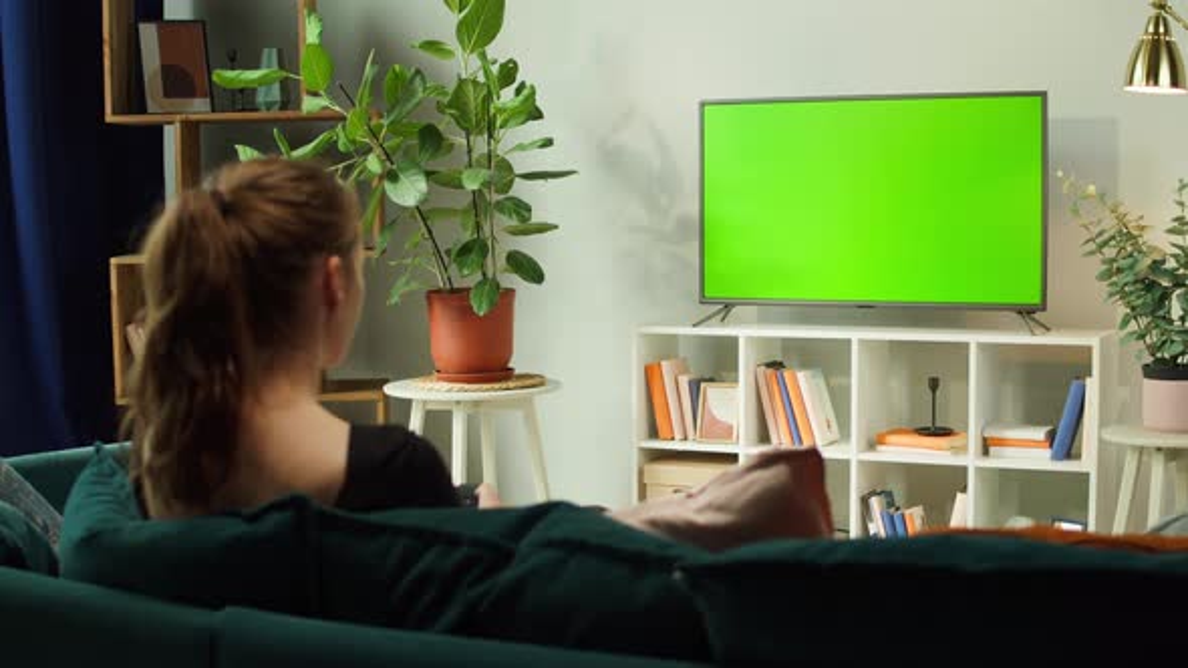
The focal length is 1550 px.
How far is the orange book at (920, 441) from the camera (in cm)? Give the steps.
Edges: (874, 439), (966, 439)
Physical size ~ 25.6 cm
Apparent size = 966 - 874 = 92 px
Depth = focal length * physical size / apparent size = 1550 * 25.6 / 92 = 431.3 cm
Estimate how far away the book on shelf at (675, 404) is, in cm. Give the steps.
Edges: (672, 358), (686, 439)
Physical size ~ 24.4 cm
Apparent size = sqrt((686 - 672)**2 + (439 - 358)**2) = 82 px
Depth = focal length * physical size / apparent size = 1550 * 24.4 / 82 = 461.2 cm
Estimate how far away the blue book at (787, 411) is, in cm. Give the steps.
Edges: (778, 371), (797, 446)
Physical size ~ 22.1 cm
Apparent size = sqrt((797 - 778)**2 + (446 - 371)**2) = 77 px
Depth = focal length * physical size / apparent size = 1550 * 22.1 / 77 = 444.9 cm
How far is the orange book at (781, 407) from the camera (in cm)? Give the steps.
Edges: (772, 368), (788, 446)
Physical size ~ 22.7 cm
Apparent size = sqrt((788 - 772)**2 + (446 - 368)**2) = 80 px
Depth = focal length * physical size / apparent size = 1550 * 22.7 / 80 = 439.8 cm
